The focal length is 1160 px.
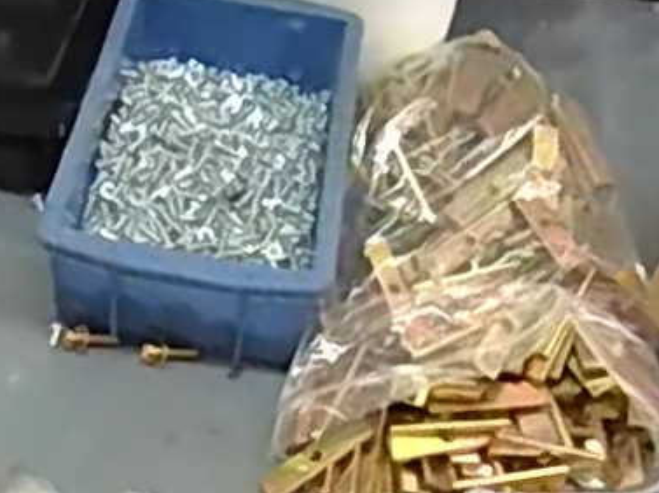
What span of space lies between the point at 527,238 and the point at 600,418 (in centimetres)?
6.4

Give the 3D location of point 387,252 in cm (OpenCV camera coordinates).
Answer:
(1.9, 0.2, 38.9)

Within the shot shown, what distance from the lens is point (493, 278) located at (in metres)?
0.392

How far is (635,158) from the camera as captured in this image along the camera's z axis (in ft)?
1.625

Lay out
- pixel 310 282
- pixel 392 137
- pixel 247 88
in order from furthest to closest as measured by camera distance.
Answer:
pixel 247 88
pixel 392 137
pixel 310 282

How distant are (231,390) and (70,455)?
2.31 inches

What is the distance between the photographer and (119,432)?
14.48 inches

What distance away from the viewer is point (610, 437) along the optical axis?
1.290ft

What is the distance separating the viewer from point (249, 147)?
42.0 centimetres

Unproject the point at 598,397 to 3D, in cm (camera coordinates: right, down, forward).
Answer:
(8.9, 5.0, 39.5)

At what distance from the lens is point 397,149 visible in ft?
1.320

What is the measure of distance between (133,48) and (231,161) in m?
0.075

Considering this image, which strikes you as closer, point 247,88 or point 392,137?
point 392,137

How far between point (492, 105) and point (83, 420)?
0.184m

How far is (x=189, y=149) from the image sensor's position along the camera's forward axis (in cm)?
41.7

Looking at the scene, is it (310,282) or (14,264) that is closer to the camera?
(310,282)

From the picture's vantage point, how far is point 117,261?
354 millimetres

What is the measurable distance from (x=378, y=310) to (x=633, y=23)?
25.3cm

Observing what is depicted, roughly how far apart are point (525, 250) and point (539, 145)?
0.141 feet

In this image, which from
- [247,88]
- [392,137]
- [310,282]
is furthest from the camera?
[247,88]

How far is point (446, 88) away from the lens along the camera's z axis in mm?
425

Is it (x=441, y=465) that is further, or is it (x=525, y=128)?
(x=525, y=128)

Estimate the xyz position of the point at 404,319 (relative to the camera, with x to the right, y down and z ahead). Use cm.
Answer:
(2.4, 2.4, 38.3)
